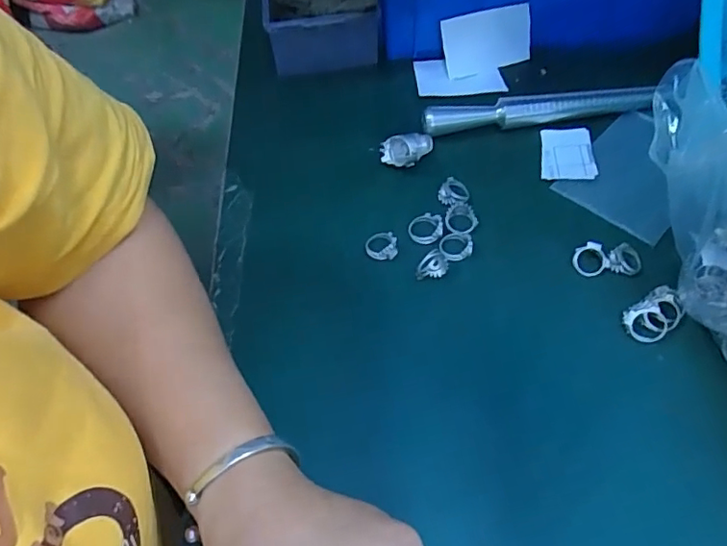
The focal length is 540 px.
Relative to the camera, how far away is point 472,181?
0.399 meters

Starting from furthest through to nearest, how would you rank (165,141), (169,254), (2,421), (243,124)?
(165,141) → (243,124) → (169,254) → (2,421)

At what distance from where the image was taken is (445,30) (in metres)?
0.442

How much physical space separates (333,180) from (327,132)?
5.2 centimetres

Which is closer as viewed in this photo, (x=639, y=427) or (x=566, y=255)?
(x=639, y=427)

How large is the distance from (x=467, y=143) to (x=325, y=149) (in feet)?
0.367

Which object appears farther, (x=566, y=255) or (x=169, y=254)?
(x=566, y=255)

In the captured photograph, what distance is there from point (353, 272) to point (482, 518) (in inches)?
6.59

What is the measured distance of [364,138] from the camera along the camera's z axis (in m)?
0.426

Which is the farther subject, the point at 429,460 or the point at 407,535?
the point at 429,460

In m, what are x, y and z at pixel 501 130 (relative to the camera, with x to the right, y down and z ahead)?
(0.108, -0.112, 0.422)

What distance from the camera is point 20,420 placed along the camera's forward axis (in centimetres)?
15.9

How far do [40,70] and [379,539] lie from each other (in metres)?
0.202

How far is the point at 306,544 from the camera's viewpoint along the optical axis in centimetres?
18.3

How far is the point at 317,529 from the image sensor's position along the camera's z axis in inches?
7.33

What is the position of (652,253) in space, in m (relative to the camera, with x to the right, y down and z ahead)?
(0.190, -0.013, 0.354)

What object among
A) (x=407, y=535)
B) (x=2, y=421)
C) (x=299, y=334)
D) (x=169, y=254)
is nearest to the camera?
(x=2, y=421)

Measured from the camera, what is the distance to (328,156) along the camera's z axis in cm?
42.5

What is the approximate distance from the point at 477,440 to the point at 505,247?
134mm

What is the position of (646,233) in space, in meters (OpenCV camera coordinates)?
(0.190, -0.027, 0.362)

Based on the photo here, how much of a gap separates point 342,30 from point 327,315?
241 mm

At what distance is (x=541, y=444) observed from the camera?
30.1 cm

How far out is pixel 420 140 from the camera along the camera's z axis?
40.5 cm
